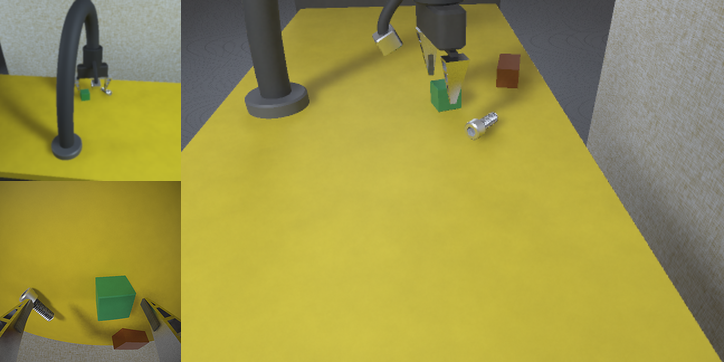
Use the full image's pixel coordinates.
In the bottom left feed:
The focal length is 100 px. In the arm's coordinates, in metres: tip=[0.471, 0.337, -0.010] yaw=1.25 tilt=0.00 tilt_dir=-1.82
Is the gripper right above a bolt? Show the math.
Bolt: pixel (37, 304)
Spot straight below the gripper: (86, 278)
Offset right in the picture: about -0.065 m
Offset up in the picture: about -0.031 m
Picture right, in the arm's axes = (cos(yaw), sin(yaw)) = (cos(1.25), sin(1.25)) = (0.315, 0.949)
Picture up, in the arm's axes = (-sin(yaw), cos(yaw)) = (-0.949, 0.315)
Move = offset right * picture right + offset up * picture up = -0.065 * (0.315, 0.949) + (-0.031) * (-0.949, 0.315) = (0.009, -0.071) m
Goal = tip + move = (0.471, 0.337) + (0.009, -0.071) = (0.480, 0.266) m
Length of the move = sqrt(0.009^2 + (-0.071)^2) = 0.072 m
Lined up (within 0.02 m)? 0.072 >= 0.02, so no
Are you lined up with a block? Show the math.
Block: pixel (114, 297)
Spot straight below the gripper: (86, 278)
Offset right in the picture: about 0.024 m
Offset up in the picture: about 0.002 m
Picture right, in the arm's axes = (cos(yaw), sin(yaw)) = (cos(1.25), sin(1.25)) = (0.315, 0.949)
Picture up, in the arm's axes = (-sin(yaw), cos(yaw)) = (-0.949, 0.315)
Move = offset right * picture right + offset up * picture up = 0.024 * (0.315, 0.949) + 0.002 * (-0.949, 0.315) = (0.006, 0.023) m
Goal = tip + move = (0.471, 0.337) + (0.006, 0.023) = (0.477, 0.360) m
Length of the move = sqrt(0.006^2 + 0.023^2) = 0.024 m
Lined up (within 0.02 m)? 0.024 >= 0.02, so no
